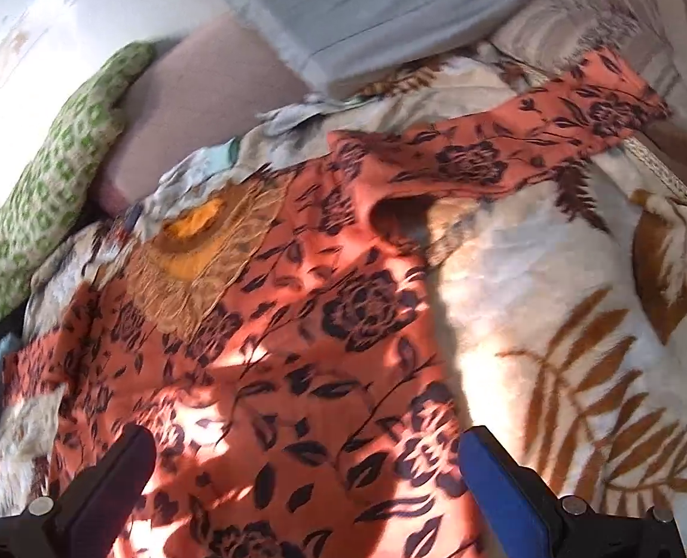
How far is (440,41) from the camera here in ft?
1.29

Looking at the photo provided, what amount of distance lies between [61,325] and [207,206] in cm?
27.1

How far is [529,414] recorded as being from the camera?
0.582 ft

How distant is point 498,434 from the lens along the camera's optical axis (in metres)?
0.19

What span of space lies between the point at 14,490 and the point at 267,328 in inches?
20.52

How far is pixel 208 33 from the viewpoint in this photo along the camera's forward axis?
529 millimetres

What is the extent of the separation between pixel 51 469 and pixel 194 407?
274 mm

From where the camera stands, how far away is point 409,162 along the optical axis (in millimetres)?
313

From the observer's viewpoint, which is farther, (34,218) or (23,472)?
(34,218)

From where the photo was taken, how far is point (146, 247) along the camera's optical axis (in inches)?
19.17

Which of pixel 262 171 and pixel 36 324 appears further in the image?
pixel 36 324

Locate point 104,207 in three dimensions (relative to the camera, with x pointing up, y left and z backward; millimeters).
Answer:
(169, 503, -656)

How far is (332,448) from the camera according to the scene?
0.709 ft

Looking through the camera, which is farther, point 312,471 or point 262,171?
point 262,171

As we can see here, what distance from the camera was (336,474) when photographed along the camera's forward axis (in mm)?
205

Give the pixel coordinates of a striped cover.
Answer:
(656, 5)

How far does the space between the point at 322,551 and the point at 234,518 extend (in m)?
0.07

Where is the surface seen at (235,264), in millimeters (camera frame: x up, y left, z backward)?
(16, 115, -384)

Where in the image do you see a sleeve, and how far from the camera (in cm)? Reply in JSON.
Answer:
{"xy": [536, 143], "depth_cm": 29.6}
